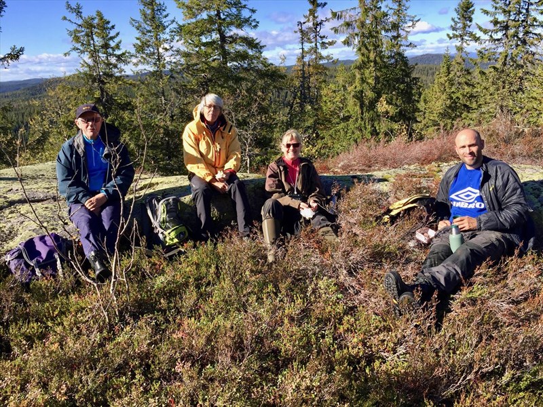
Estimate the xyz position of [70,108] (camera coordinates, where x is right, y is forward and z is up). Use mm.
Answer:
(-11815, 20078, 5578)

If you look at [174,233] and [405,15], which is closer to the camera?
[174,233]

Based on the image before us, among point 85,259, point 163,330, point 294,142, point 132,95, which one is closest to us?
point 163,330

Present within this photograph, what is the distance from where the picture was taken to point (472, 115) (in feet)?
85.4

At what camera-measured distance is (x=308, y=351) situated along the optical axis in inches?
118

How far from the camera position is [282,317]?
11.0 ft

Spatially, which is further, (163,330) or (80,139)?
(80,139)

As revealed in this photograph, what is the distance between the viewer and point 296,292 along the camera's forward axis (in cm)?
374

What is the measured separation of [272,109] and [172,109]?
5.75 meters

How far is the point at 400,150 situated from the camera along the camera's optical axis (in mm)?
8500

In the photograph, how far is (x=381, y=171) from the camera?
24.3ft

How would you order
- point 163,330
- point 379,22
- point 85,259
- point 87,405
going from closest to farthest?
1. point 87,405
2. point 163,330
3. point 85,259
4. point 379,22

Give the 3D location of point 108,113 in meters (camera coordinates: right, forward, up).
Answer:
(-9.26, 19.34, 5.10)

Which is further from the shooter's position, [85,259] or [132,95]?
[132,95]

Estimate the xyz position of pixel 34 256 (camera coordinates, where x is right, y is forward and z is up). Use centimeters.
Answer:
(-291, 418, -65)

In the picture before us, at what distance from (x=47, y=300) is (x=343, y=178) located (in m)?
5.23

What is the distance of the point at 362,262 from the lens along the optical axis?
4.18m

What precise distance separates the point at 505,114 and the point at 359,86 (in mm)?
12676

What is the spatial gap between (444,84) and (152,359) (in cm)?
3742

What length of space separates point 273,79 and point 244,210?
16083 mm

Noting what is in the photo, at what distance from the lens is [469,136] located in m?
4.11

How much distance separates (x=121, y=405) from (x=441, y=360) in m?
2.55

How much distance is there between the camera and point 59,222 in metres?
5.06
